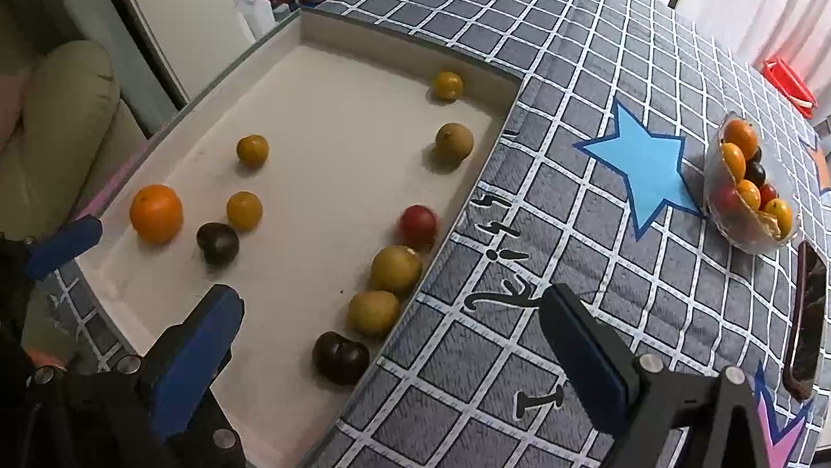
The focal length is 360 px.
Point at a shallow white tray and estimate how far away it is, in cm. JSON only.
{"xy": [294, 115], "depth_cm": 26.5}
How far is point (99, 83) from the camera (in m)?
0.437
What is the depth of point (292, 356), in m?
0.175
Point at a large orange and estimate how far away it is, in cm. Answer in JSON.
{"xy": [156, 212], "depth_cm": 19.2}
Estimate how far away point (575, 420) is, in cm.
14.9
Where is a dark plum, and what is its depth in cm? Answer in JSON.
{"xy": [217, 244], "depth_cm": 18.7}
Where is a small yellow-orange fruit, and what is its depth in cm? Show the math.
Position in the image: (244, 209)
Endpoints: (230, 197), (258, 225)
Size in the image = √((258 - 230)² + (225 - 197)²) = 40 px
Physical size ≈ 2.4 cm
Distance from the camera = focal length · physical size / size in the image = 360 · 2.4 / 40 = 21.6 cm
